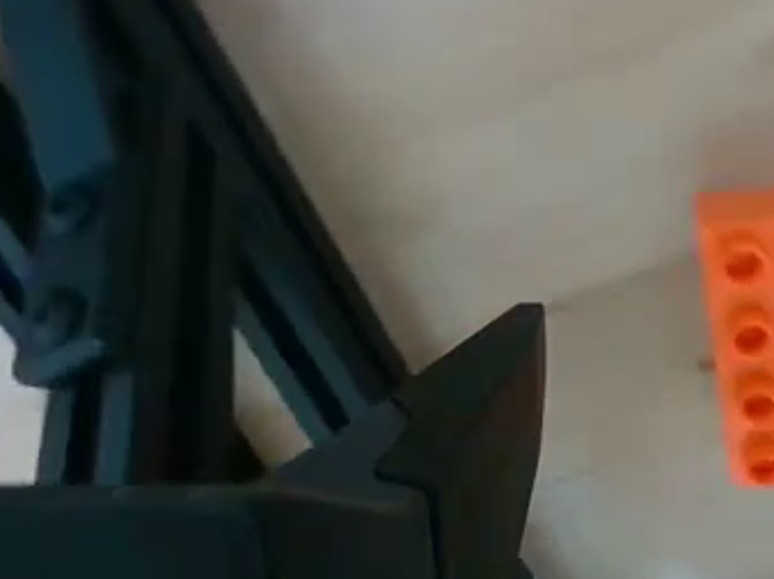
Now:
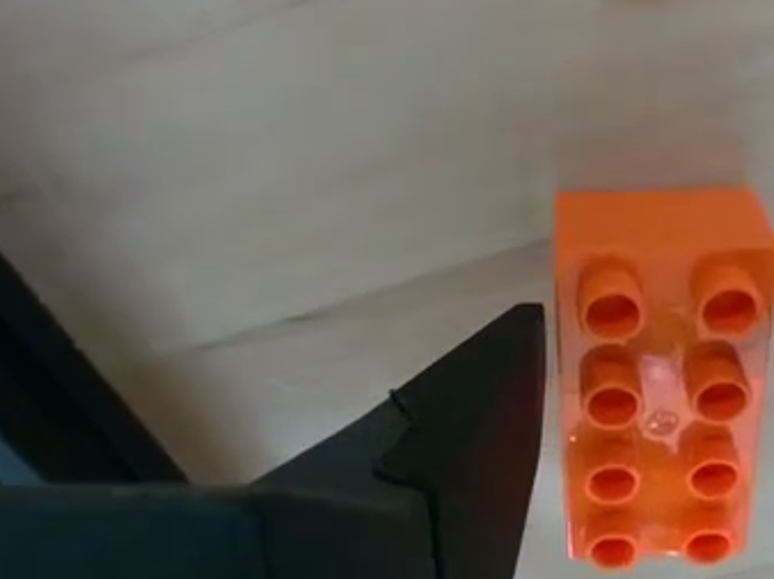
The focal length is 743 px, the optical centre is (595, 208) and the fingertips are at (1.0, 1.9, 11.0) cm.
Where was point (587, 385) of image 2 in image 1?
[732, 324]
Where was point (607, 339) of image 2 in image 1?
[742, 289]
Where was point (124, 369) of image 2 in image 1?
[416, 349]
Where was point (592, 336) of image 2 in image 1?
[731, 287]
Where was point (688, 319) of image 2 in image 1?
out of view
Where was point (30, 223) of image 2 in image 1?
[370, 240]
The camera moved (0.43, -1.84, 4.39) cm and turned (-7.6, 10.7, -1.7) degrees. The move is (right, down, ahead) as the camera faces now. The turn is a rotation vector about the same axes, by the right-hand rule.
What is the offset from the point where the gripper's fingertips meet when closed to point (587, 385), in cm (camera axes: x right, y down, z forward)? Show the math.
Match in image 1: (732, 324)
Lens distortion: small
With the camera's turn undone = (732, 324) rotated by (7.6, -10.7, 1.7) degrees = (589, 225)
Parallax in y = 225 − 385 = -160 px
Pixels from centre = 225 − 208 = 17 px
Depth = (focal length × move down − pixels from centre × move ahead) ÷ parallax = (743 × (-1.84) − 17 × 4.39) ÷ (-160) = (-1367.12 − 74.63) ÷ (-160) = -1441.75 ÷ (-160) = 9.0 cm
Right of the camera = (x − centre x) × depth ÷ focal length = (587 − 595) × 9.0 ÷ 743 = -0.1 cm
Down from the camera = (y − centre y) × depth ÷ focal length = (385 − 208) × 9.0 ÷ 743 = 2.1 cm
From the fingertips = (right, down, depth) − fingertips = (-0.1, 2.1, 9.0) − (1.0, 1.9, 11.0) = (-1.1, 0.2, -2.0) cm
Between the fingers? yes
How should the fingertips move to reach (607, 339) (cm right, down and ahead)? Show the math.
Match in image 1: (742, 289)
Lens distortion: small
With the camera's turn undone = (742, 289) rotated by (7.6, -10.7, 1.7) degrees = (600, 191)
Parallax in y = 191 − 339 = -148 px
Pixels from centre = 191 − 208 = -17 px
Depth = (focal length × move down − pixels from centre × move ahead) ÷ parallax = (743 × (-1.84) − (-17) × 4.39) ÷ (-148) = (-1367.12 − (-74.63)) ÷ (-148) = -1292.49 ÷ (-148) = 8.7 cm
Right of the camera = (x − centre x) × depth ÷ focal length = (607 − 595) × 8.7 ÷ 743 = 0.1 cm
Down from the camera = (y − centre y) × depth ÷ focal length = (339 − 208) × 8.7 ÷ 743 = 1.5 cm
From the fingertips = (right, down, depth) − fingertips = (0.1, 1.5, 8.7) − (1.0, 1.9, 11.0) = (-0.9, -0.4, -2.3) cm
Between the fingers? maybe
